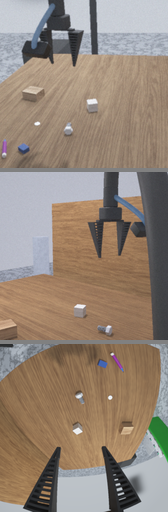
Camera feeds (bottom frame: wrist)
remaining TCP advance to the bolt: 22.3 cm
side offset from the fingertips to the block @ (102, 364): 8.5 cm to the right
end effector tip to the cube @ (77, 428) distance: 26.4 cm
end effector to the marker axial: 23.3 cm
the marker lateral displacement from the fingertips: 14.3 cm to the right
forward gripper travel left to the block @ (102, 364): 23.1 cm
